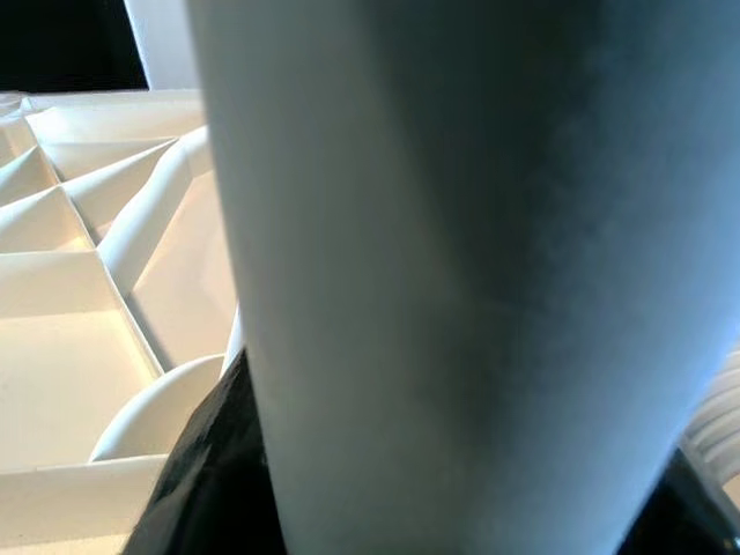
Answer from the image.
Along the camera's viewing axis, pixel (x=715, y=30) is 3.9 centimetres out.
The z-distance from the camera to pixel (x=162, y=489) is 5.9 centimetres.
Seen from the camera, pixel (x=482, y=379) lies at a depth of 5.0 centimetres.
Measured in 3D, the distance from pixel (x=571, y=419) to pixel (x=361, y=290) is 2.8 centimetres.
